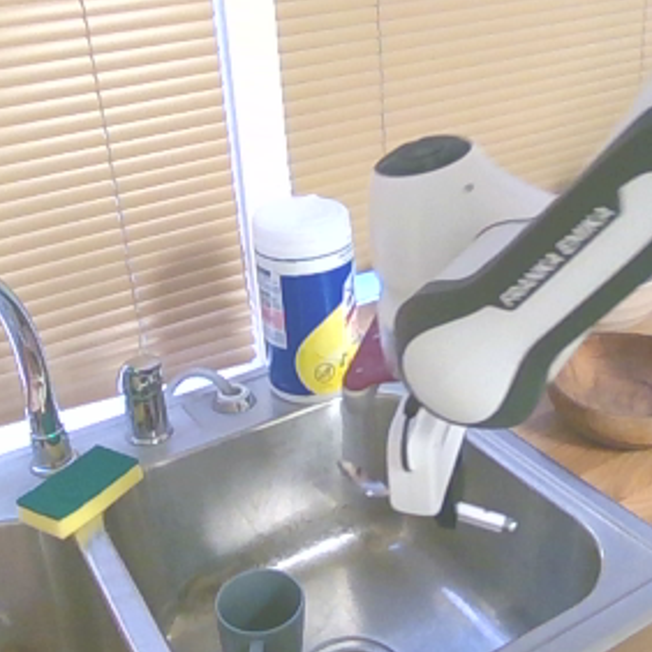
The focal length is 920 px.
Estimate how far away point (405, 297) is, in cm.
65.0
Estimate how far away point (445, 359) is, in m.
0.533
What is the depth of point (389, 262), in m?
0.641
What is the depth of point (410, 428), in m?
0.647
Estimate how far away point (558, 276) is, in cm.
48.2
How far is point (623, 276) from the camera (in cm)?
46.5
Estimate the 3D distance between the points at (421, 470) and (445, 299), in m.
0.180
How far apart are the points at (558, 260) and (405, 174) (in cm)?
16.1
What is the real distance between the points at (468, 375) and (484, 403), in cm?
2.1
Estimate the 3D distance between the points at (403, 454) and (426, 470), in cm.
2.5
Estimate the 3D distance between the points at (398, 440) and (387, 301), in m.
0.100
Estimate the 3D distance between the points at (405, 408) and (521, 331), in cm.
16.5
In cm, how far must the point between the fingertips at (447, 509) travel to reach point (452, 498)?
3.3
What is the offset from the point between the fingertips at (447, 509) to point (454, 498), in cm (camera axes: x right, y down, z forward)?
0.3, -1.8, -2.9
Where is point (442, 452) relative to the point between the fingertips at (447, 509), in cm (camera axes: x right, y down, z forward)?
-1.7, -7.7, -12.6
